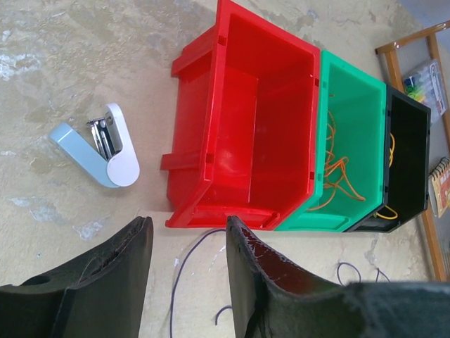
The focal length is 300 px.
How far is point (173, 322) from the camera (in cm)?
28.4
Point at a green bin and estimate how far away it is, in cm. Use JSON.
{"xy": [351, 91], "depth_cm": 35.5}
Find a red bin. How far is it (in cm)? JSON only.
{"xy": [240, 162], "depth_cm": 33.1}
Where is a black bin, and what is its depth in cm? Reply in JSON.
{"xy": [409, 113], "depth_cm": 40.7}
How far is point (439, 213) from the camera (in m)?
0.55
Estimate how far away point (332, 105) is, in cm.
39.2
